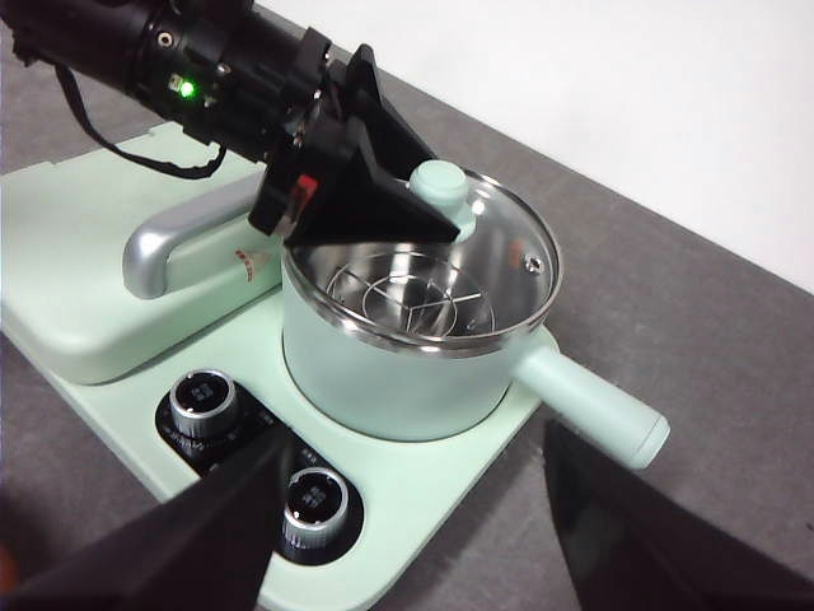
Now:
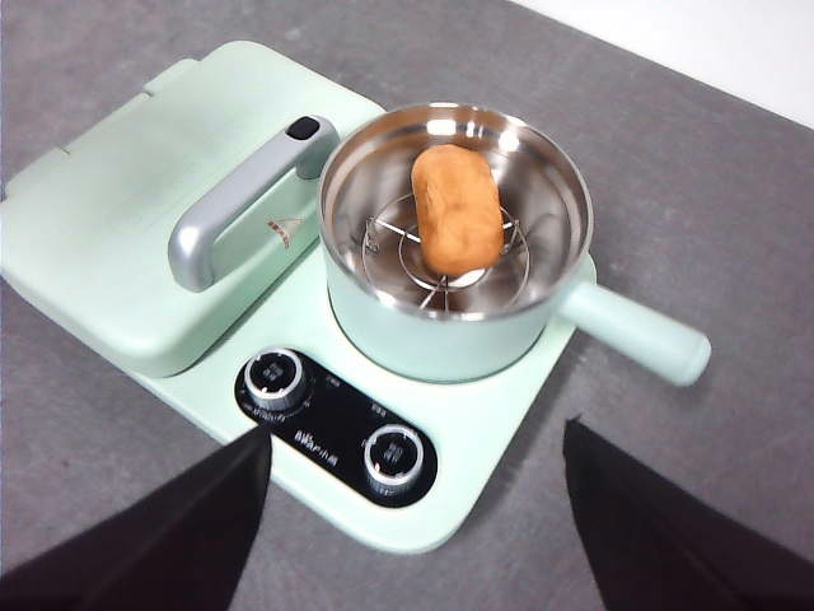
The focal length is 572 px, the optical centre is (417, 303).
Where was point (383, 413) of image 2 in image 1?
[314, 459]
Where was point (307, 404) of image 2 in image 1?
[231, 437]
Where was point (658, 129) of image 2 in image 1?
[633, 254]
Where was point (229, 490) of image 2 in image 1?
on the gripper
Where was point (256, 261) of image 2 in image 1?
[213, 284]
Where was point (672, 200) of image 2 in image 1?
[643, 317]
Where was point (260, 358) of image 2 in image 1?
[191, 376]
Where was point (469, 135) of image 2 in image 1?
hidden
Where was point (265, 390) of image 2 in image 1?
[189, 410]
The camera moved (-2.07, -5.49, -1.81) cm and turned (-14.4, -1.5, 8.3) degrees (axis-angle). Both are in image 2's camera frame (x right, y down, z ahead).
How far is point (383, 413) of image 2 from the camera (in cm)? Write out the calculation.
In image 1: (314, 459)
Lens distortion: small
Without the rotation = (314, 459) rotated by (14.4, 1.5, -8.3) degrees = (345, 323)
Disparity in y = 323 - 413 = -90 px
Pixels from centre = 323 - 303 = 20 px
Depth = (focal length * move down - pixels from centre * move ahead) / disparity = (572 * (-5.49) - 20 * (-1.81)) / (-90) = (-3140.28 - (-36.2)) / (-90) = -3104.08 / (-90) = 34.5 cm
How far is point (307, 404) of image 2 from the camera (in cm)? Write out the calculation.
In image 1: (231, 437)
Lens distortion: small
Without the rotation = (231, 437) rotated by (14.4, 1.5, -8.3) degrees = (263, 314)
Disparity in y = 314 - 404 = -90 px
Pixels from centre = 314 - 303 = 11 px
Depth = (focal length * move down - pixels from centre * move ahead) / disparity = (572 * (-5.49) - 11 * (-1.81)) / (-90) = (-3140.28 - (-19.91)) / (-90) = -3120.37 / (-90) = 34.7 cm
